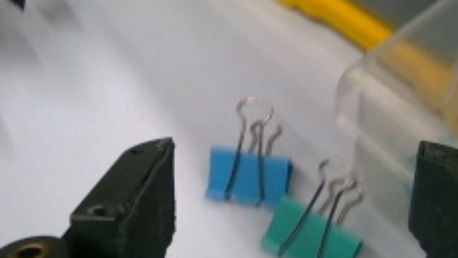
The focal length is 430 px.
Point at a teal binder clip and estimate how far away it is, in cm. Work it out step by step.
Pixel: (308, 239)
Endpoints: (285, 197), (358, 237)
Size in pixels = sqrt((358 - 285)^2 + (237 - 197)^2) = 83 px
Physical size ≈ 3.7 cm
Depth = focal length * physical size / size in pixels = 430 * 3.7 / 83 = 19.2 cm
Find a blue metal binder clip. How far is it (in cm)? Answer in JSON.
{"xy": [246, 173], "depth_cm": 22.0}
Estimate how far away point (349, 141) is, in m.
0.240
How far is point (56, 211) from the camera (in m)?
0.238
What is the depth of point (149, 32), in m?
0.310
